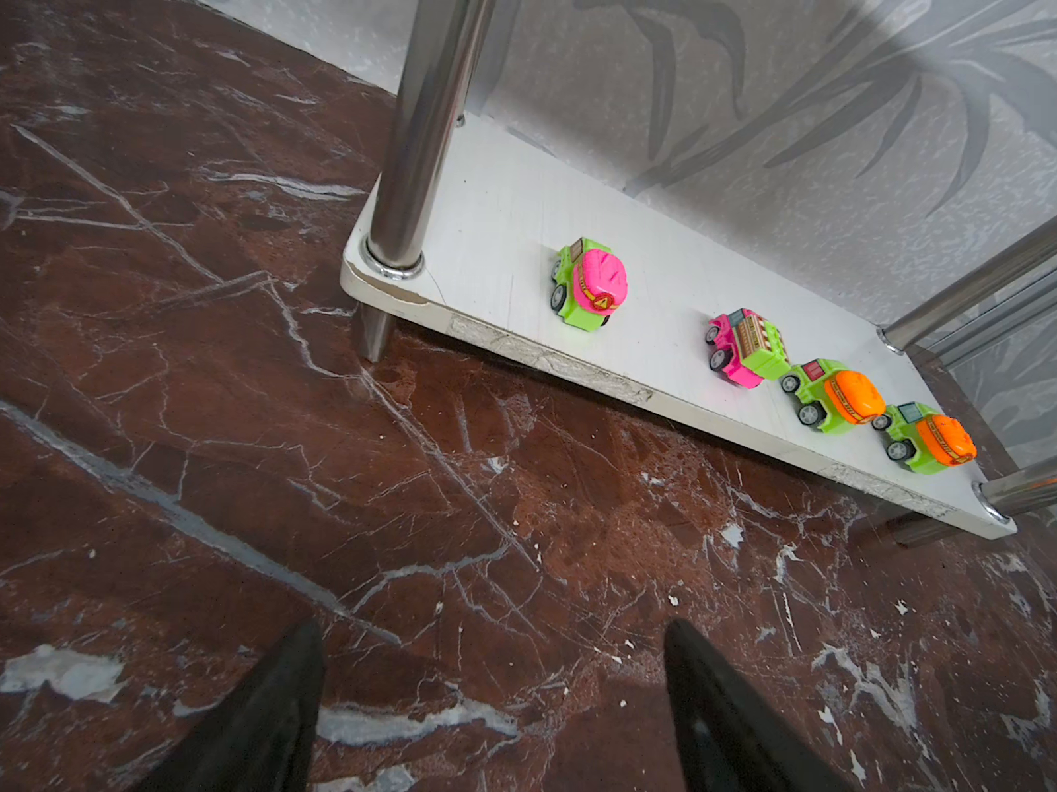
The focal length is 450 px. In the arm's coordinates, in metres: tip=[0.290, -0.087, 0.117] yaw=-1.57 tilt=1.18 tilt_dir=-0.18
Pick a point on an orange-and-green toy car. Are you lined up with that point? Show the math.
Orange-and-green toy car: at (931, 447)
Where the gripper would land, going straight down: (379, 710)
Gap right in the picture: about 0.318 m
Gap up in the picture: about 0.135 m
Picture right, in the arm's axes = (cos(yaw), sin(yaw)) = (cos(-1.57), sin(-1.57)) = (0.001, -1.000)
Picture up, in the arm's axes = (-sin(yaw), cos(yaw)) = (1.000, 0.001)
Move = gap right * picture right + gap up * picture up = 0.318 * (0.001, -1.000) + 0.135 * (1.000, 0.001) = (0.135, -0.318) m
Target = tip + move = (0.290, -0.087) + (0.135, -0.318) = (0.425, -0.405) m
Distance to move = sqrt(0.135^2 + (-0.318)^2) = 0.345 m
Lined up (within 0.02 m)? 0.345 >= 0.02, so no
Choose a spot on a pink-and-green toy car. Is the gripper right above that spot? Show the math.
Pink-and-green toy car: at (591, 287)
Where the gripper would land, going straight down: (379, 710)
Gap right in the picture: about 0.057 m
Gap up in the picture: about 0.155 m
Picture right, in the arm's axes = (cos(yaw), sin(yaw)) = (cos(-1.57), sin(-1.57)) = (0.001, -1.000)
Picture up, in the arm's axes = (-sin(yaw), cos(yaw)) = (1.000, 0.001)
Move = gap right * picture right + gap up * picture up = 0.057 * (0.001, -1.000) + 0.155 * (1.000, 0.001) = (0.155, -0.057) m
Target = tip + move = (0.290, -0.087) + (0.155, -0.057) = (0.445, -0.144) m
Distance to move = sqrt(0.155^2 + (-0.057)^2) = 0.165 m
Lined up (within 0.02 m)? 0.165 >= 0.02, so no
